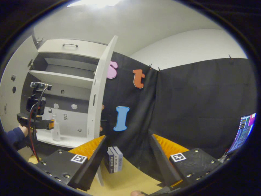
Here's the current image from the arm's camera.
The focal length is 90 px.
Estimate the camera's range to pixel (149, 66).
1.149 m.
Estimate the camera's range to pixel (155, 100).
1.067 m.
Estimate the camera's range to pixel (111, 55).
0.246 m.
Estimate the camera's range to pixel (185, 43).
0.943 m.
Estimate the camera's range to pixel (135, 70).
1.011 m.
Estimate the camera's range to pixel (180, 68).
0.868 m.
